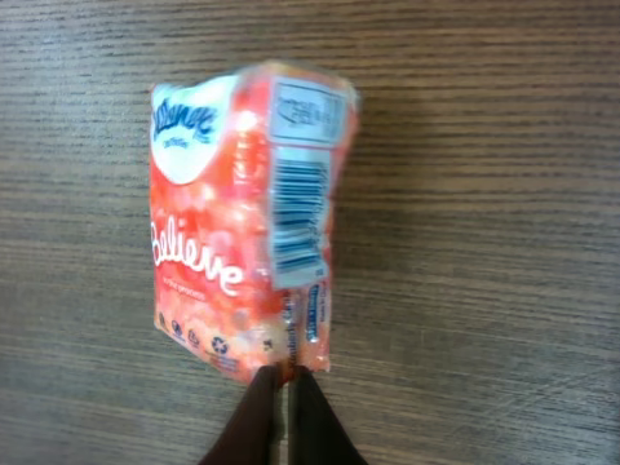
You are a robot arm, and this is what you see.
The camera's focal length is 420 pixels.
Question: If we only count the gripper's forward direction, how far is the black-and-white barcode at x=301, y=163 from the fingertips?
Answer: 0.6 inches.

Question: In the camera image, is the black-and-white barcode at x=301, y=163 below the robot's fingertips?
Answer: No.

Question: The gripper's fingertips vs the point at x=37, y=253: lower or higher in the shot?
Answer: Lower.

